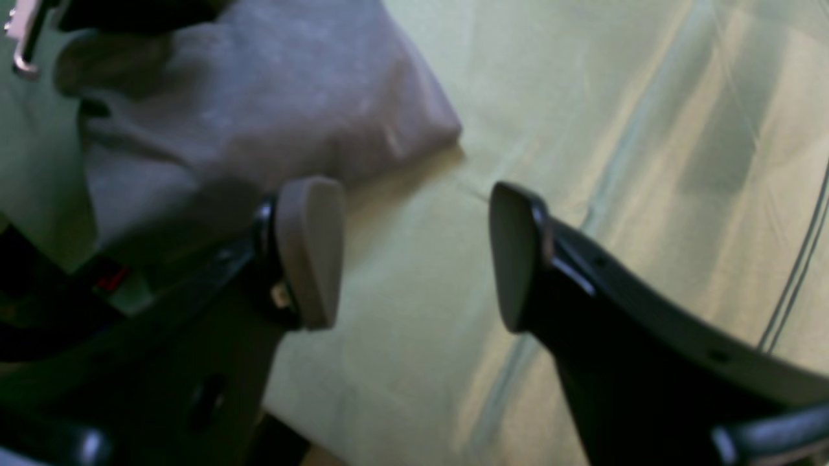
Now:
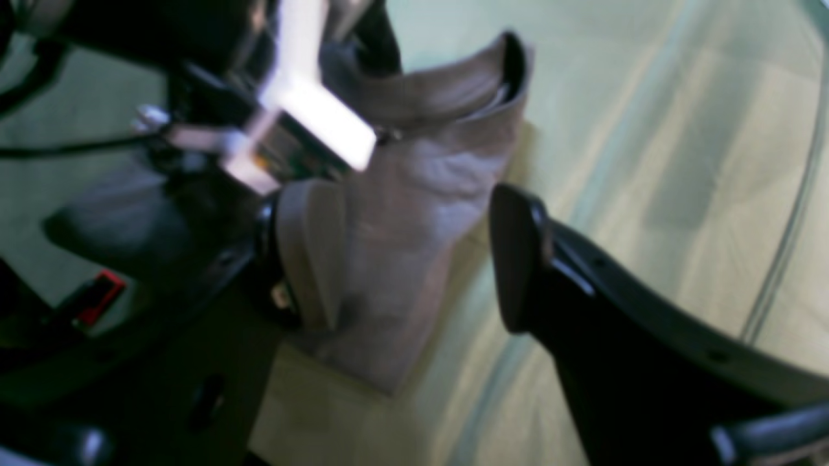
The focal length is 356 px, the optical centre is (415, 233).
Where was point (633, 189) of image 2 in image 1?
[667, 152]
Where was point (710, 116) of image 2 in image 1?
[748, 76]
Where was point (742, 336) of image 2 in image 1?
[778, 306]
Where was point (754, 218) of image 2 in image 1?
[794, 182]
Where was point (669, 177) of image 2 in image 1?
[705, 139]
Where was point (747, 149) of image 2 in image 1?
[786, 111]
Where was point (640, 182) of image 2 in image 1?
[675, 145]
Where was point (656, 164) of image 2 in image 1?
[691, 126]
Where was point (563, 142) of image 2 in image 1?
[593, 103]
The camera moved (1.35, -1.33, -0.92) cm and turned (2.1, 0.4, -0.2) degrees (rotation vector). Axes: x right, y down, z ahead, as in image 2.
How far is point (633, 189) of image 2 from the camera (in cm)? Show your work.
Match in image 1: (667, 152)
Lens distortion: small
Without the rotation = (667, 152) rotated by (-2.1, -0.4, 0.2) degrees = (662, 167)
Shift in x = 662 − 633 = 29 px
Pixels from centre = 662 − 415 = 247 px
Depth = (focal length × move right − pixels from centre × move ahead) / shift = (356 × 1.35 − 247 × (-0.92)) / 29 = (480.6 − (-227.24)) / 29 = 707.84 / 29 = 24.4 cm
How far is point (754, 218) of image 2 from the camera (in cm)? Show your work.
Match in image 1: (794, 182)
Lens distortion: small
Without the rotation = (794, 182) rotated by (-2.1, -0.4, 0.2) degrees = (787, 197)
Shift in x = 787 − 754 = 33 px
Pixels from centre = 787 − 415 = 372 px
Depth = (focal length × move right − pixels from centre × move ahead) / shift = (356 × 1.35 − 372 × (-0.92)) / 33 = (480.6 − (-342.24)) / 33 = 822.84 / 33 = 24.9 cm
